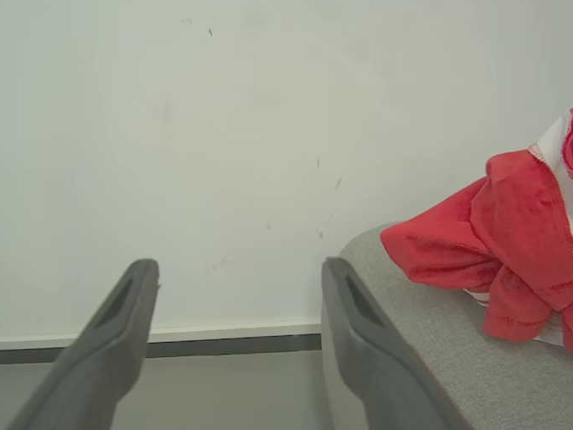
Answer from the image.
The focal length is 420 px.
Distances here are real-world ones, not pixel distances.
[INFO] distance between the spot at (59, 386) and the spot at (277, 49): 614 millimeters.
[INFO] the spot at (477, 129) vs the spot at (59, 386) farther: The spot at (477, 129).
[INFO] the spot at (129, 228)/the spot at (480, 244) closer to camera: The spot at (480, 244).
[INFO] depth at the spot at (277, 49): 621 millimeters.
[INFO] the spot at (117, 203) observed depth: 699 millimeters.
